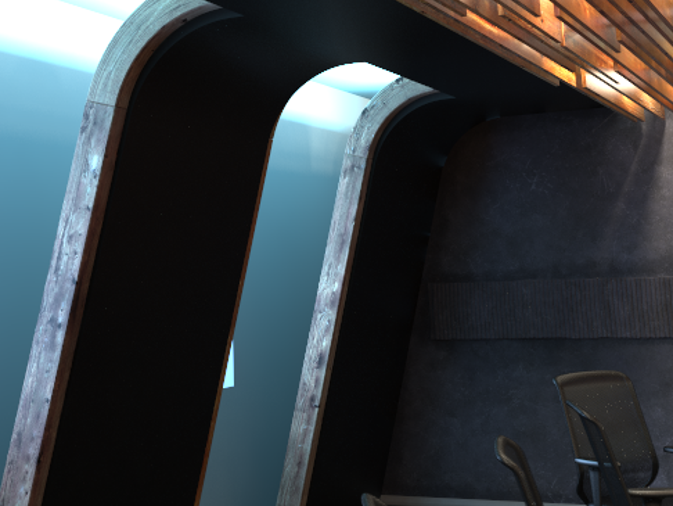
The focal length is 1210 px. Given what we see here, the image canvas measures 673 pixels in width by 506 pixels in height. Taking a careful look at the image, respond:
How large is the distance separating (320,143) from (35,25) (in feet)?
14.0

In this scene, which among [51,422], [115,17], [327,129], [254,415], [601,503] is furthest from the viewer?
[327,129]

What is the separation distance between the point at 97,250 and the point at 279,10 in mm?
1483

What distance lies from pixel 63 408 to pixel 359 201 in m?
3.41

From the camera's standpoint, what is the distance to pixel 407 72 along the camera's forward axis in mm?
7554

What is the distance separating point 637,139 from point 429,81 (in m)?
2.56

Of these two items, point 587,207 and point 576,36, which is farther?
point 587,207

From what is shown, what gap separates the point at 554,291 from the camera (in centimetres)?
1001

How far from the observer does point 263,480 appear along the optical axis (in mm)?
9785

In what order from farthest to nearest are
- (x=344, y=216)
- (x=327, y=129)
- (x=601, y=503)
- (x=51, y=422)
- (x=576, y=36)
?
(x=327, y=129) > (x=344, y=216) > (x=601, y=503) > (x=576, y=36) > (x=51, y=422)

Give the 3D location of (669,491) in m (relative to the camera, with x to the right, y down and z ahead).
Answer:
(1.50, 1.04, 5.96)

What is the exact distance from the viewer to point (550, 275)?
33.0ft

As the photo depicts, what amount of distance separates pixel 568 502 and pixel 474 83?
3.61 m

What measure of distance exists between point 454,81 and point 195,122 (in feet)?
7.04

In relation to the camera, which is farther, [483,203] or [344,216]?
[483,203]

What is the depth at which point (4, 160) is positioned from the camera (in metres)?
6.92

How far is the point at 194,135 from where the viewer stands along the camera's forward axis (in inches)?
258

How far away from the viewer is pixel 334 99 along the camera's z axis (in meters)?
11.4

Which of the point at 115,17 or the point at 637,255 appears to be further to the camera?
the point at 637,255

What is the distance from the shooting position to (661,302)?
9.70 meters

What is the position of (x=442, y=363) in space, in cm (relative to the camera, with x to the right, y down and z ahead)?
(86, 87, 1041)

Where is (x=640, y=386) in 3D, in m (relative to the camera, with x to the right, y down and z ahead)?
(2.29, 0.96, 9.79)

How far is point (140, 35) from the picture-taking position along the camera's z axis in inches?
228
